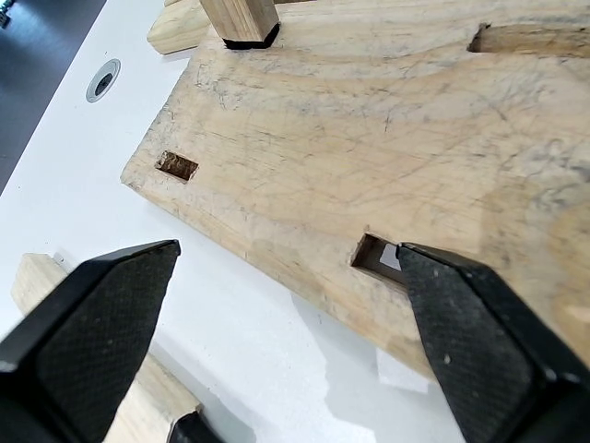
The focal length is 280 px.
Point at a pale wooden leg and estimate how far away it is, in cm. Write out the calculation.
Pixel: (246, 22)
Edges: (213, 24), (277, 24)
Size in pixels = 277 - 213 = 64 px
Physical size ≈ 3.9 cm
Depth = focal length × physical size / size in pixels = 280 × 3.9 / 64 = 17.1 cm
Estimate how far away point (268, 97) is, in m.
0.143
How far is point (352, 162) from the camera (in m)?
0.114
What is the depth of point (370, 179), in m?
0.109
